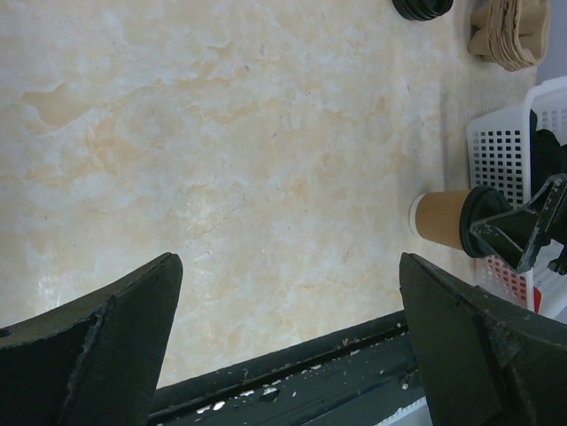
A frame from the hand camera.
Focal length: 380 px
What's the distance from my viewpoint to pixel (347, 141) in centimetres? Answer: Roughly 44.8 cm
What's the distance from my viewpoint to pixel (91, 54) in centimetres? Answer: Roughly 29.1 cm
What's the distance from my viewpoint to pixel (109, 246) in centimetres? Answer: Roughly 31.1 cm
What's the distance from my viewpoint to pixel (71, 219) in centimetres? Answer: Roughly 29.3 cm
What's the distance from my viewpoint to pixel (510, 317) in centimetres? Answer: Roughly 8.3 cm
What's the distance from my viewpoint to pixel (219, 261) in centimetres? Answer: Roughly 36.8 cm
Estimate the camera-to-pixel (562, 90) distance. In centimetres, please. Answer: Roughly 56.1 cm
